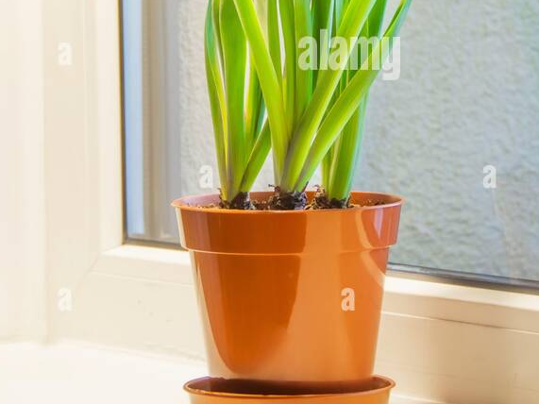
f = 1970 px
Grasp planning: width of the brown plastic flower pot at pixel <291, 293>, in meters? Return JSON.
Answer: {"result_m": 0.119}
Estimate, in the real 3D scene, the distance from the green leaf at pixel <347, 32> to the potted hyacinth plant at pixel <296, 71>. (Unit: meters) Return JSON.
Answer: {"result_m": 0.033}
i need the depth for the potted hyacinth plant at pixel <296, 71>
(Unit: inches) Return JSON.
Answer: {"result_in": 40.7}
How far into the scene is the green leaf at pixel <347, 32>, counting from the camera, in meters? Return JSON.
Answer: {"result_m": 1.036}
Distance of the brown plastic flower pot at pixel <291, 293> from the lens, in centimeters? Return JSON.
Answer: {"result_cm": 102.3}
